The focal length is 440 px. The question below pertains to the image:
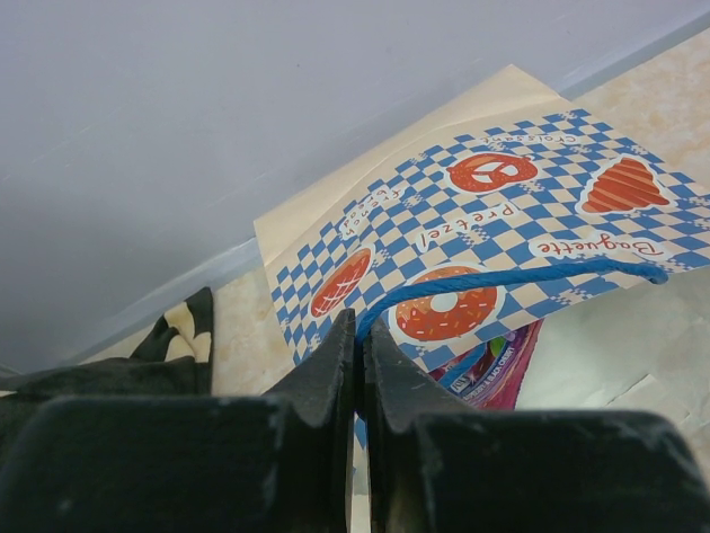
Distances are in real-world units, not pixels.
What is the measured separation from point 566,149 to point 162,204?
404 mm

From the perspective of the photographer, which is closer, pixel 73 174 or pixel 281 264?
pixel 281 264

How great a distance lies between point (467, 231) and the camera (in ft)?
0.800

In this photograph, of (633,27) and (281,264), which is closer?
(281,264)

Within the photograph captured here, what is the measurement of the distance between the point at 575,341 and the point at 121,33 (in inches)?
18.61

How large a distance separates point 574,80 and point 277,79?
365 millimetres

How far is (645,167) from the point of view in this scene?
25.3 centimetres

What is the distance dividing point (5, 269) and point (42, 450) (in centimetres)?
57.3

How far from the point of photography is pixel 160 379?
454mm

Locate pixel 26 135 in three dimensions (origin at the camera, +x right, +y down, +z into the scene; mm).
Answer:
(-287, -114, 383)

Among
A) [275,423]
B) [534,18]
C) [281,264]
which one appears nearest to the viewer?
[275,423]

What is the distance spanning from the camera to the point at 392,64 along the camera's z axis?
45.1 cm

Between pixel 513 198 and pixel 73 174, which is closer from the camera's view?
pixel 513 198

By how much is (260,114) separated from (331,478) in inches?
17.07

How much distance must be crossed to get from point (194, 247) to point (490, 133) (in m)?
0.383

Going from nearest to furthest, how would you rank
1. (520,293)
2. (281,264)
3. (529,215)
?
(520,293) → (529,215) → (281,264)

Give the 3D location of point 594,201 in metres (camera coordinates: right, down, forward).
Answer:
(0.129, -0.035, 0.235)

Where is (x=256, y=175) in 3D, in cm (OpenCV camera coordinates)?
(-11.1, -10.3, 49.7)

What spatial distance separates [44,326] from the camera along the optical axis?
1.831 feet

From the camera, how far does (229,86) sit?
412 mm

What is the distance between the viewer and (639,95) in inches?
19.76

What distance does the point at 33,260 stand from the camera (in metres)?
0.482

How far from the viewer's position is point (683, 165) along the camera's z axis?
0.450 metres
